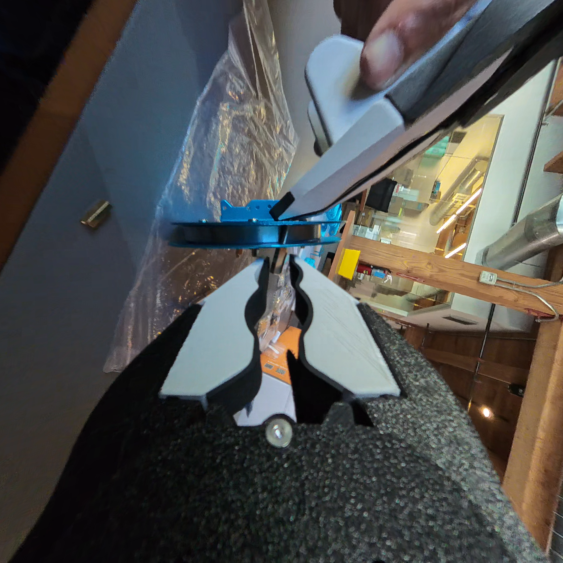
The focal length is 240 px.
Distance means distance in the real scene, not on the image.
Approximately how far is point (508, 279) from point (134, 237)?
10.715 feet

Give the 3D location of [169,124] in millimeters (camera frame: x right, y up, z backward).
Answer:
(-69, 97, -147)

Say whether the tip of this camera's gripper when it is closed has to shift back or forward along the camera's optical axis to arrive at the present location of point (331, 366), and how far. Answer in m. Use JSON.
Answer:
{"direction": "back", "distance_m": 0.082}

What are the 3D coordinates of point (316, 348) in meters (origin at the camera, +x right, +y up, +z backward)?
(0.011, -0.022, -0.076)

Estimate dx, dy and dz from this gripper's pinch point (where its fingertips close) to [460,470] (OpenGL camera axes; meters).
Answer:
(0.038, -0.054, 0.103)

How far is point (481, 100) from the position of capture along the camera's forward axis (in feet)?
0.378

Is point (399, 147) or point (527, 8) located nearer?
point (527, 8)

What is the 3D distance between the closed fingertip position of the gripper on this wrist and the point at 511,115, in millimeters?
6199

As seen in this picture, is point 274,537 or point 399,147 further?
point 399,147

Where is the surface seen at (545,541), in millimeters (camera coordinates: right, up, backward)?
(2174, -2140, -1945)

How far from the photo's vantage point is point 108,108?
11.5cm

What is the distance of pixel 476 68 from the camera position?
0.080 m

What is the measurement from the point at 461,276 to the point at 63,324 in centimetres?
309.7

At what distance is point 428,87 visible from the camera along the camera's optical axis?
8.6 centimetres

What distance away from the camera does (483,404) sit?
4057mm

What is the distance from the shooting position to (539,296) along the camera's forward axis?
2.345m

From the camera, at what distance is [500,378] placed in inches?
137.15

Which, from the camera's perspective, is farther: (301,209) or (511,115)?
(511,115)

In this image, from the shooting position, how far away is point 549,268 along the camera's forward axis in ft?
10.189

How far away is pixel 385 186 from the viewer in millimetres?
2705

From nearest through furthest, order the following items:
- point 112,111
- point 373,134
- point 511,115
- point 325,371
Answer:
point 325,371 → point 373,134 → point 112,111 → point 511,115

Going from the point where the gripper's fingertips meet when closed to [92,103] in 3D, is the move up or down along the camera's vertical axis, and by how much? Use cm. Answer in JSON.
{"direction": "up", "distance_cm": 6.7}

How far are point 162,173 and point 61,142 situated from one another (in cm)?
5.4

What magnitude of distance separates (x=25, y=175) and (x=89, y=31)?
68 mm

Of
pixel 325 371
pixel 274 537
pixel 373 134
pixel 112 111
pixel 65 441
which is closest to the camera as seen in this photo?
pixel 274 537

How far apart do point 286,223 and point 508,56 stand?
0.103 m

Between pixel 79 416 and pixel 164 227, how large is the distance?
13.3 centimetres
